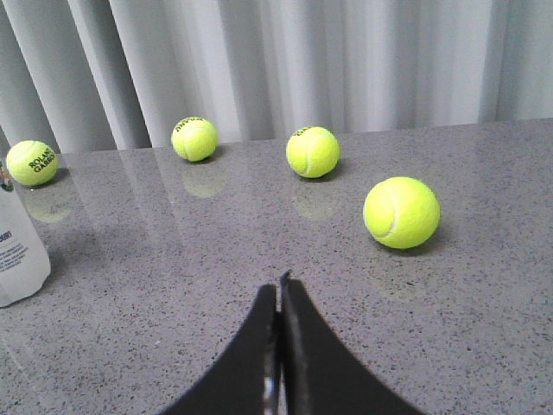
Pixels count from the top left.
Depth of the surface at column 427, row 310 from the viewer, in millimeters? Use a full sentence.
The camera is separated from the surface at column 427, row 310 by 330 millimeters.
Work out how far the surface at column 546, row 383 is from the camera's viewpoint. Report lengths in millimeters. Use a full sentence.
The range from the camera to the surface at column 546, row 383 is 266 millimeters.
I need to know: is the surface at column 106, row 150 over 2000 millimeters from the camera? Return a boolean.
False
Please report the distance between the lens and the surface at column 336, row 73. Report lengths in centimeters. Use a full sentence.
The estimated depth of the surface at column 336, row 73 from the camera is 66.3 centimeters.
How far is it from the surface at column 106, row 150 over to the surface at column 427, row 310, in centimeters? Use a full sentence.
A straight line from the surface at column 106, row 150 to the surface at column 427, row 310 would be 60.8 centimeters long.
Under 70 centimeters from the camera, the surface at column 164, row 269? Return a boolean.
True
